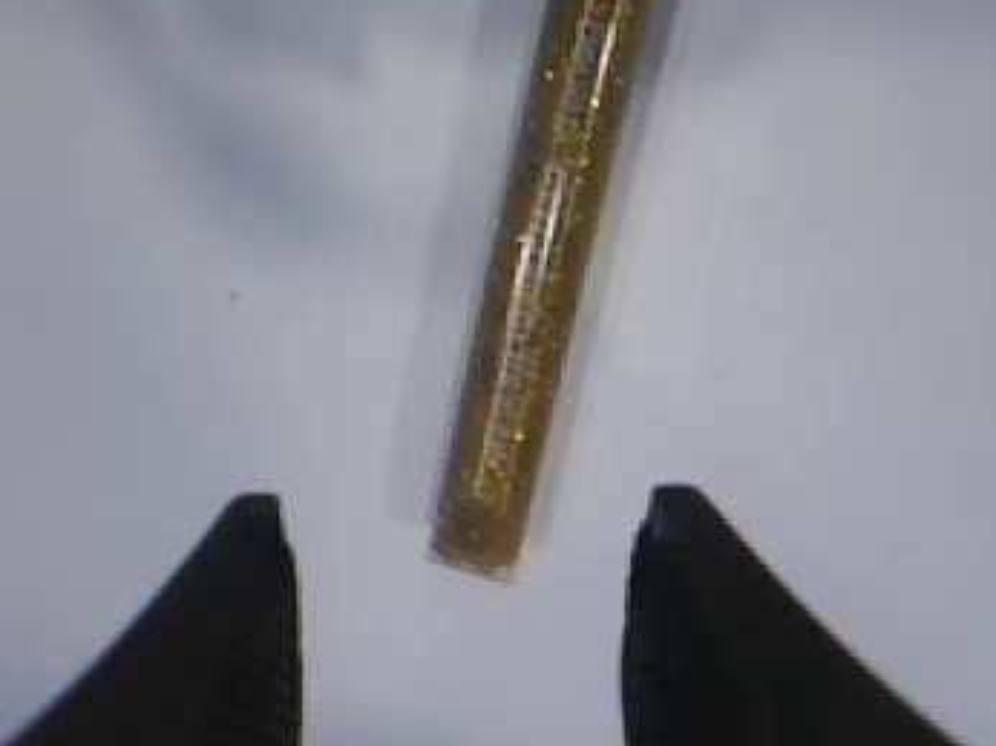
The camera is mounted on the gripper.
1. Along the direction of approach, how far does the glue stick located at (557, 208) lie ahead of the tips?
0.081m or so.
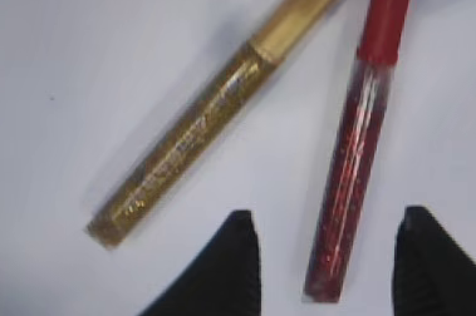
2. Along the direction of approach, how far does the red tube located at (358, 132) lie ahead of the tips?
0.079m or so.
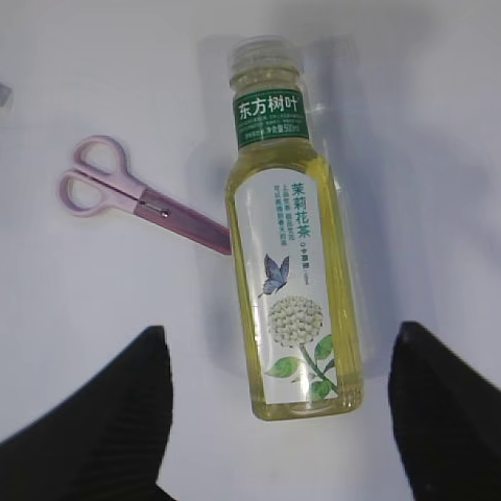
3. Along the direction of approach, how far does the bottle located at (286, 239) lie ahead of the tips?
0.134m or so.
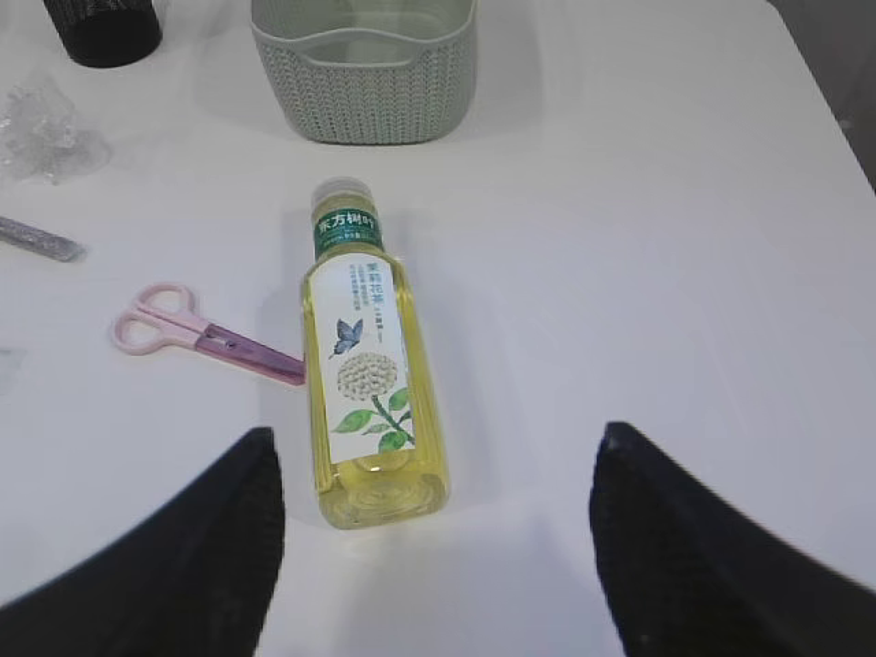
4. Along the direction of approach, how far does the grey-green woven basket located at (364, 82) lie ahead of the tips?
0.367m or so.
